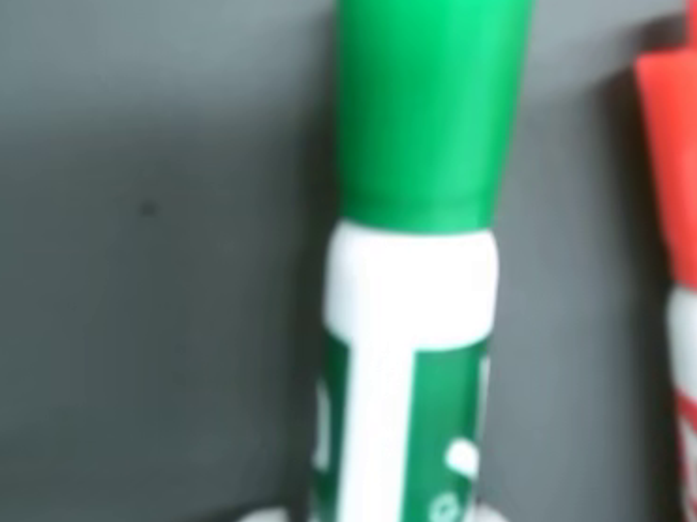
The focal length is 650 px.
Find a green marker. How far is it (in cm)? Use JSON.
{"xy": [434, 25], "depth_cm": 5.3}
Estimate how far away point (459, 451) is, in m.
0.064
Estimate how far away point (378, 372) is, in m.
0.060
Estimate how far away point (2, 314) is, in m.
0.080
